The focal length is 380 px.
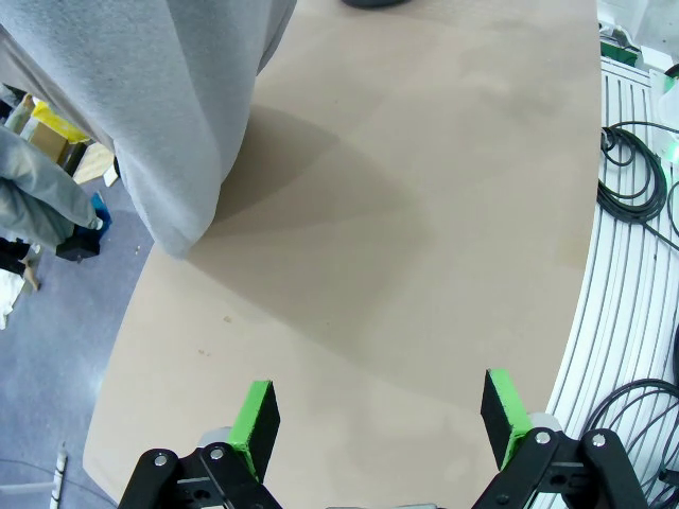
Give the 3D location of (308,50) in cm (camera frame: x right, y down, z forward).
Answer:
(-5.4, -36.0, 59.3)

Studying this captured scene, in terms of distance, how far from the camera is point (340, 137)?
52.1cm

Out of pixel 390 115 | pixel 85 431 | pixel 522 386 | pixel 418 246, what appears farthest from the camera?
pixel 85 431

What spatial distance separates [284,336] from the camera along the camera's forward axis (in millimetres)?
460

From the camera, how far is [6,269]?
5.358 feet

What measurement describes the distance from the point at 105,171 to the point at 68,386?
49.97 inches

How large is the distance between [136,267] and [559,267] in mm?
1746

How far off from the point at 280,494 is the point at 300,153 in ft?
1.50

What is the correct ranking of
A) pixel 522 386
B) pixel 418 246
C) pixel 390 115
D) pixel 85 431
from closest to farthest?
pixel 522 386, pixel 418 246, pixel 390 115, pixel 85 431

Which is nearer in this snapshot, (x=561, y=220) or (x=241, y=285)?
(x=561, y=220)

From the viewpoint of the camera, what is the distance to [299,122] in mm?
547

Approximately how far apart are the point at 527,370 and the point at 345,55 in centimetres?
53.2

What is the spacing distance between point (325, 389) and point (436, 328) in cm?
14.6

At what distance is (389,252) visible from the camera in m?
0.46

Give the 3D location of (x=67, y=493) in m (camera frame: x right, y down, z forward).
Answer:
(-1.494, 1.288, 1.424)

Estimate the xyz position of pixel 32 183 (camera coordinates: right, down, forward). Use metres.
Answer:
(-1.452, -0.356, 1.373)

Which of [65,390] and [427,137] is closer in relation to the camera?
[427,137]

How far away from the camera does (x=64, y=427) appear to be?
1.53m

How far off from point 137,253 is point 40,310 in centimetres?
88.6

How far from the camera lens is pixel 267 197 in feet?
1.71

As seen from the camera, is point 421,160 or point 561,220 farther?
point 421,160

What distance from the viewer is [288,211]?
0.51 meters

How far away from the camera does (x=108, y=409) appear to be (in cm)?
50.0
